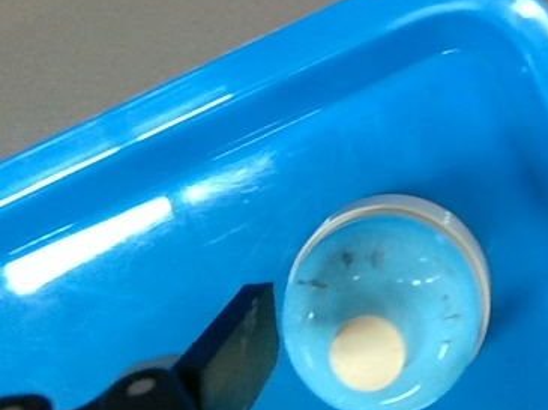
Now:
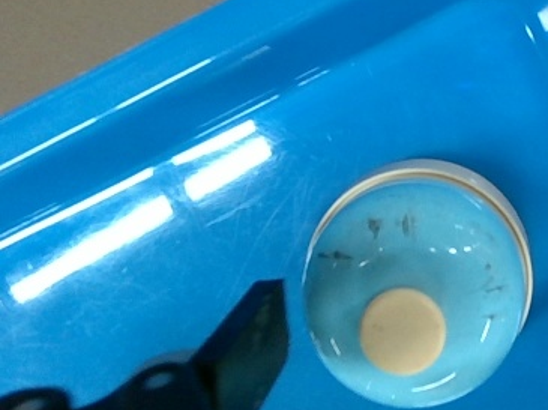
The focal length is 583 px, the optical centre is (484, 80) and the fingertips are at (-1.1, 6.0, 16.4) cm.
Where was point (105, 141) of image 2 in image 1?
[122, 170]
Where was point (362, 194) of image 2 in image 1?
[339, 227]
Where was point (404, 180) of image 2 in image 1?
[376, 216]
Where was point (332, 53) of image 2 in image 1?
[319, 98]
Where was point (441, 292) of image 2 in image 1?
[403, 320]
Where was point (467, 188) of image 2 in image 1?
[431, 224]
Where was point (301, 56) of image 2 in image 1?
[291, 101]
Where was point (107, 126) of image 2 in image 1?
[125, 156]
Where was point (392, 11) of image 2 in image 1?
[372, 65]
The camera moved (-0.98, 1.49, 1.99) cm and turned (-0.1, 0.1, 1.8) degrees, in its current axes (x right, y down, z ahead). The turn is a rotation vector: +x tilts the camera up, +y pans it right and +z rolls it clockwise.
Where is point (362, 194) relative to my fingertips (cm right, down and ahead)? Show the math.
Same point in image 1: (339, 227)
Lens distortion: small
Corrected for the turn = (339, 227) rotated by (0.1, -0.1, -1.8) degrees = (343, 230)
Parallax in y = 230 - 194 = 36 px
Pixels from centre = 230 - 80 = 150 px
Depth = (focal length * move down - pixels from centre * move ahead) / parallax = (583 * 1.49 - 150 * 1.99) / 36 = (868.67 - 298.5) / 36 = 570.17 / 36 = 15.8 cm
Right of the camera = (x - centre x) * depth / focal length = (362 - 484) * 15.8 / 583 = -3.3 cm
Down from the camera = (y - centre y) * depth / focal length = (194 - 80) * 15.8 / 583 = 3.1 cm
Offset = (right, down, depth) - fingertips = (-3.3, 3.1, 15.8) - (-1.1, 6.0, 16.4) = (-2.2, -2.9, -0.6) cm
If I closed now, would that point be between the fingertips? no
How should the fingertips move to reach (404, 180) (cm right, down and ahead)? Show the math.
Same point in image 1: (376, 216)
Lens distortion: small
Corrected for the turn = (376, 216) rotated by (0.1, -0.1, -1.8) degrees = (379, 218)
Parallax in y = 218 - 180 = 38 px
Pixels from centre = 218 - 80 = 138 px
Depth = (focal length * move down - pixels from centre * move ahead) / parallax = (583 * 1.49 - 138 * 1.99) / 38 = (868.67 - 274.62) / 38 = 594.05 / 38 = 15.6 cm
Right of the camera = (x - centre x) * depth / focal length = (404 - 484) * 15.6 / 583 = -2.1 cm
Down from the camera = (y - centre y) * depth / focal length = (180 - 80) * 15.6 / 583 = 2.7 cm
Offset = (right, down, depth) - fingertips = (-2.1, 2.7, 15.6) - (-1.1, 6.0, 16.4) = (-1.0, -3.3, -0.8) cm
If I closed now, would that point be between the fingertips? no
